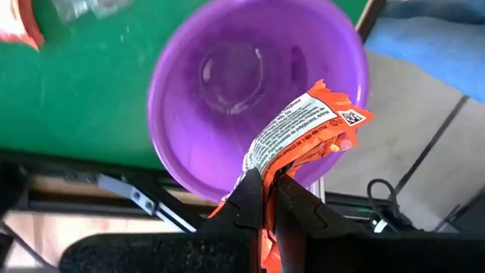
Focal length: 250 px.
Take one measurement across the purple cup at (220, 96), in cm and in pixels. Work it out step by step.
Physical span ≈ 15.2 cm
Endpoints: (152, 141), (345, 15)
Span in the image = √((345 − 152)² + (141 − 15)²) = 230 px
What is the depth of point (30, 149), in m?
0.270
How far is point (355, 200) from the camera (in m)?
0.460
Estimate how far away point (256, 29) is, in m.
0.229
